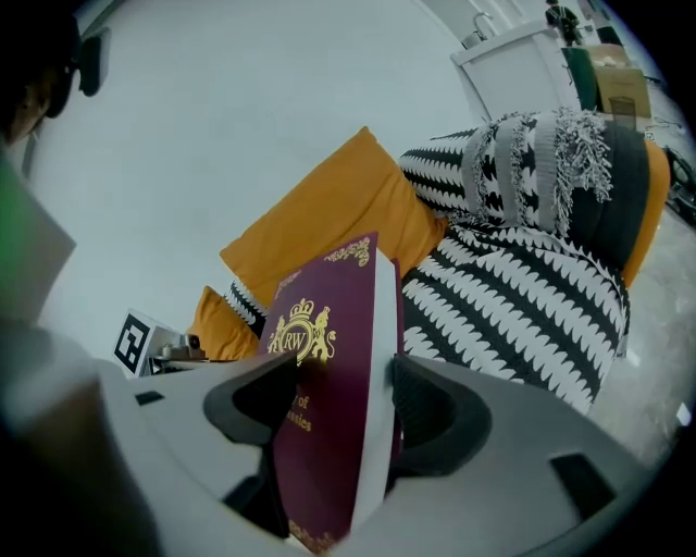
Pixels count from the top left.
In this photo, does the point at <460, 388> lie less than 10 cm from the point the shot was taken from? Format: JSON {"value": true}
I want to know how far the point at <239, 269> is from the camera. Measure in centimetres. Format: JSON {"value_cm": 39}
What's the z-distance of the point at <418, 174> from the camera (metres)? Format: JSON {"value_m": 0.36}
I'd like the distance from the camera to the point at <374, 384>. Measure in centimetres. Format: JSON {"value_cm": 7}
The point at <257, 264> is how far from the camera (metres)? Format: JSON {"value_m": 0.37}
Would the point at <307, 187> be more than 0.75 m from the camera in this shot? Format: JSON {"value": false}
